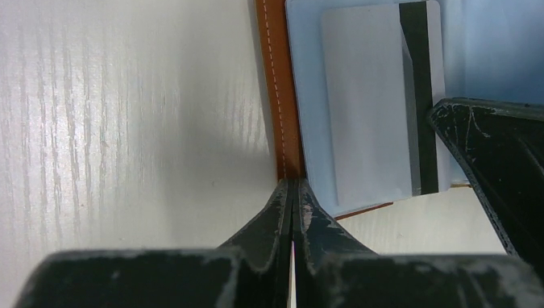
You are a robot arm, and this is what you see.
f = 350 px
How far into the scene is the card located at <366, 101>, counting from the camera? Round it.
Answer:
Approx. 6 in
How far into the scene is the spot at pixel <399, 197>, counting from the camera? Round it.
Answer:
Approx. 6 in
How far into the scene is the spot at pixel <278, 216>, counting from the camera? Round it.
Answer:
Approx. 4 in
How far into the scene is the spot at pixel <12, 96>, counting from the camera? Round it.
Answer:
Approx. 5 in
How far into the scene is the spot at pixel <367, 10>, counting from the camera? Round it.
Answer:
Approx. 5 in
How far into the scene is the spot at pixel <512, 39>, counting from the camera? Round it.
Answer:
Approx. 6 in
